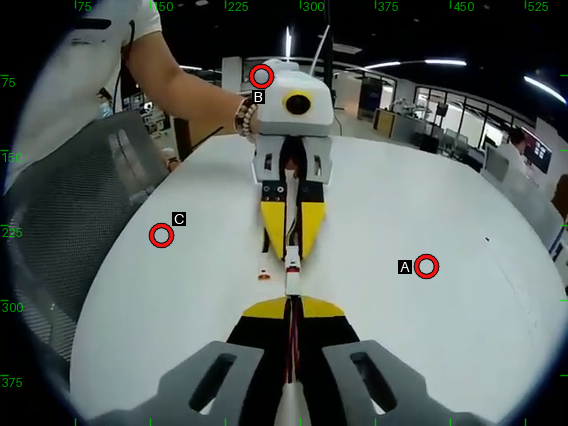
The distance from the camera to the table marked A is 0.161 metres.
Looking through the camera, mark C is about 0.183 metres away.
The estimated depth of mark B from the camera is 0.154 metres.
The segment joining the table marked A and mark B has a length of 0.270 metres.
